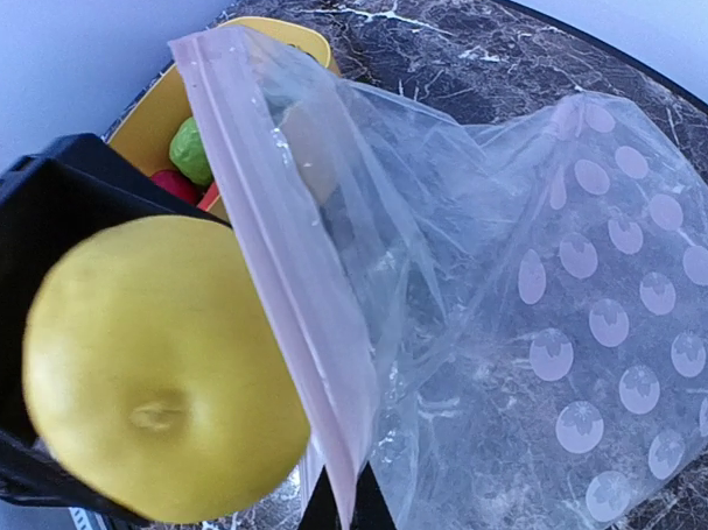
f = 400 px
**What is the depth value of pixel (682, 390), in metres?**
0.207 m

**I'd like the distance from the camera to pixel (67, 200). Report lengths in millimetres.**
112 mm

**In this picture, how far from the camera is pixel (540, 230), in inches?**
10.7 in

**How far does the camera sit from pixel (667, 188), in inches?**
9.6 in

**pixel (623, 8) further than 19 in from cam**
Nope

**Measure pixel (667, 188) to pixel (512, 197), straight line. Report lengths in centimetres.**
13.3 cm

